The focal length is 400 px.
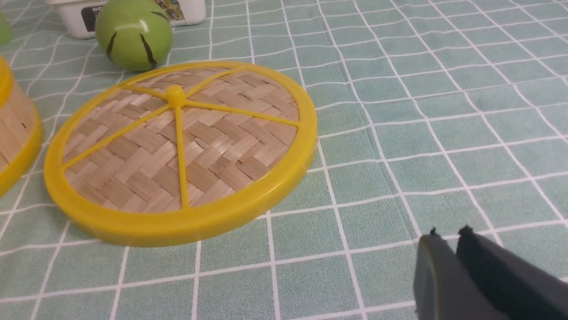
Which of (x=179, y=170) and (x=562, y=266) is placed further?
(x=179, y=170)

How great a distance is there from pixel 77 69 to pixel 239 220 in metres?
0.311

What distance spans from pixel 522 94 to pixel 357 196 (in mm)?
193

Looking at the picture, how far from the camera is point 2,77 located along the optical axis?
0.321m

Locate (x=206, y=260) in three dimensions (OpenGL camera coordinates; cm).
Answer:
(-5.0, -6.2, -25.9)

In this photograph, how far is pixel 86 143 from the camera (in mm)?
320

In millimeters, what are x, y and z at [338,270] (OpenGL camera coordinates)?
(33, -65, -245)

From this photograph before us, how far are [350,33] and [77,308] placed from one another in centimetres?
38.6

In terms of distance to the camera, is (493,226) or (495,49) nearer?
(493,226)

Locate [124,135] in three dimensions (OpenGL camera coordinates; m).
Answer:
(-0.124, 0.022, -0.314)

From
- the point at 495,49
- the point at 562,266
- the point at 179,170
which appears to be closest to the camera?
the point at 562,266

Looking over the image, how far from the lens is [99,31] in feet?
1.320

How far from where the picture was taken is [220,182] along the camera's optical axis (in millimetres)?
279

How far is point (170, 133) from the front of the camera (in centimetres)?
30.6

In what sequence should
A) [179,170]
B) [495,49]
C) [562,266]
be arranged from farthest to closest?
[495,49] → [179,170] → [562,266]

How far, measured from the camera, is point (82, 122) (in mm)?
347

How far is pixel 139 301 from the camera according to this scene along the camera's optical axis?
9.51 inches

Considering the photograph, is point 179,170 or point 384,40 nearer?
point 179,170

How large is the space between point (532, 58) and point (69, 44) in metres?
0.528

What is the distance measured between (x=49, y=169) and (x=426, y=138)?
0.296m

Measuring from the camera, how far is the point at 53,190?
29.3 cm

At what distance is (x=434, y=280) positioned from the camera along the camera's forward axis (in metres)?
0.095

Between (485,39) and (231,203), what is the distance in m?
0.340
